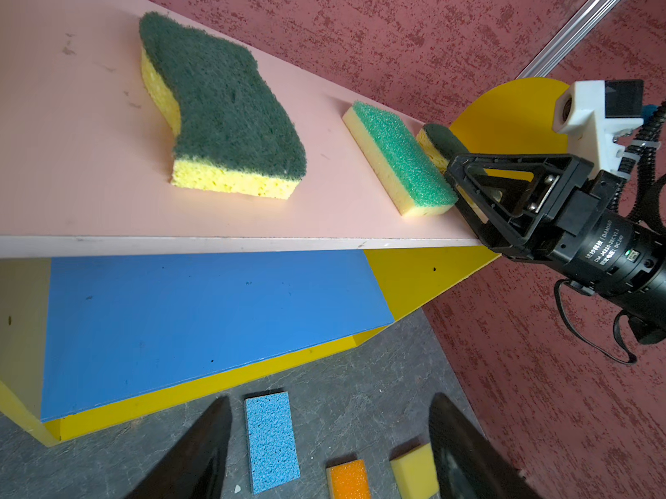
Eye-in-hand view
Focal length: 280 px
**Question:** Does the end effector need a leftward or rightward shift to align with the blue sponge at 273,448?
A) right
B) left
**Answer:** B

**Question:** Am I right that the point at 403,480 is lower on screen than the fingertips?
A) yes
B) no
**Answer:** A

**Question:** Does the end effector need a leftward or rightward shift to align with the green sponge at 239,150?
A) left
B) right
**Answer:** A

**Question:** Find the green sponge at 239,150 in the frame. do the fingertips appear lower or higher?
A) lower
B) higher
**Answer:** A

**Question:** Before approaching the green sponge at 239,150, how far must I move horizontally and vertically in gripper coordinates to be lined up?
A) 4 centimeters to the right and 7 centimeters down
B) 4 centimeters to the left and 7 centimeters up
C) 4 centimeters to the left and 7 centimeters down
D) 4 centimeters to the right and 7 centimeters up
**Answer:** B

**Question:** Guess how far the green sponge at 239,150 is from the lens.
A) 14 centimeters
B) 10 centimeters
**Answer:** A

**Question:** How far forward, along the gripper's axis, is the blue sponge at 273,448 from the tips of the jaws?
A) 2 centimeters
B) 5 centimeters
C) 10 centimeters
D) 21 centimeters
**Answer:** D

